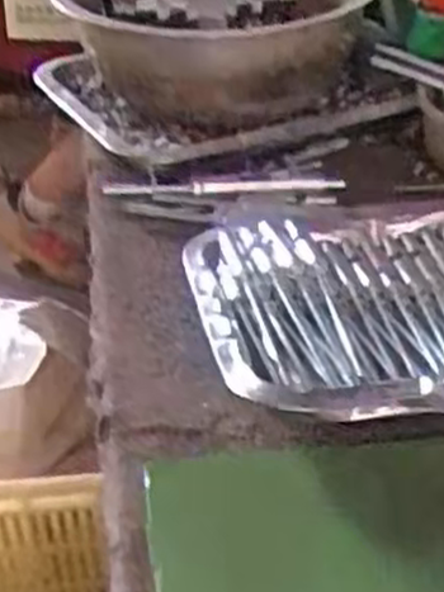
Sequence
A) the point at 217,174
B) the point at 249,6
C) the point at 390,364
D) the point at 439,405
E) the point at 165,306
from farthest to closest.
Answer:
the point at 249,6
the point at 217,174
the point at 165,306
the point at 390,364
the point at 439,405

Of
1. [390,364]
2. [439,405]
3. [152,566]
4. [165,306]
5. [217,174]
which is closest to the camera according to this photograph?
[152,566]

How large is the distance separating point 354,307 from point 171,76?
0.204m

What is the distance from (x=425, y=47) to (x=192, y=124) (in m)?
0.187

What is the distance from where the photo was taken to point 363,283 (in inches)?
21.77

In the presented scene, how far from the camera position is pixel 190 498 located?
44.5cm

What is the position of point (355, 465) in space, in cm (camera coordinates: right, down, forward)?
(6.2, 7.9, 44.7)

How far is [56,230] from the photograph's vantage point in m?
1.484

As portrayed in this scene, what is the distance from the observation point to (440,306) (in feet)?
1.776

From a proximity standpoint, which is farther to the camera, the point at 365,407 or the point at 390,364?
the point at 390,364

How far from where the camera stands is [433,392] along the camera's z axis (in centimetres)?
45.4

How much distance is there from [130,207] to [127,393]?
6.92 inches

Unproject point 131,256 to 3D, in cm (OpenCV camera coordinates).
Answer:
(-5.5, -2.3, 61.4)

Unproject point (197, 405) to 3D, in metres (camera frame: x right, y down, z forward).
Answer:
(-0.012, 0.054, 0.487)

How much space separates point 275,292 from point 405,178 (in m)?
0.199

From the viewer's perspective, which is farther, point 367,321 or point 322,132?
point 322,132

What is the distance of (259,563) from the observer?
1.367 feet

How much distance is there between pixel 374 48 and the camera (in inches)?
27.46

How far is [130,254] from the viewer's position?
0.617m

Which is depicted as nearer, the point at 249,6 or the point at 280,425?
the point at 280,425

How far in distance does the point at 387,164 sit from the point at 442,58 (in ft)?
0.331

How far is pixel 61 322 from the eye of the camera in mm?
1067

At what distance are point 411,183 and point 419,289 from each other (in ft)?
0.512
